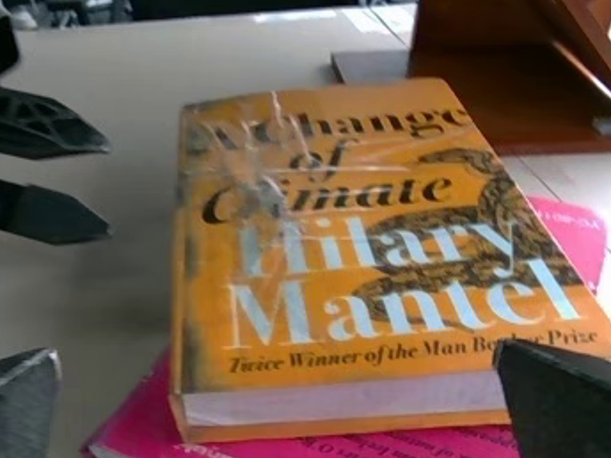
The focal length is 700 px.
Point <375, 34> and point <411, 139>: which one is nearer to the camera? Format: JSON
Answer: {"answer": "point <411, 139>"}
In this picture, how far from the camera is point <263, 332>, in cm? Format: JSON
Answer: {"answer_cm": 23.3}
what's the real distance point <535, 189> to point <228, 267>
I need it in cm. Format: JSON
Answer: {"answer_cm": 25.8}
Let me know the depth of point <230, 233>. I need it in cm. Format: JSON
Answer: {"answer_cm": 27.6}
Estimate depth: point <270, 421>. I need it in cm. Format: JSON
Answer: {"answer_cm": 22.7}
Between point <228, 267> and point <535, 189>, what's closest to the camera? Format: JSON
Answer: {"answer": "point <228, 267>"}
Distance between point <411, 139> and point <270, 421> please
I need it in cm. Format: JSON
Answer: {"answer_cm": 16.1}
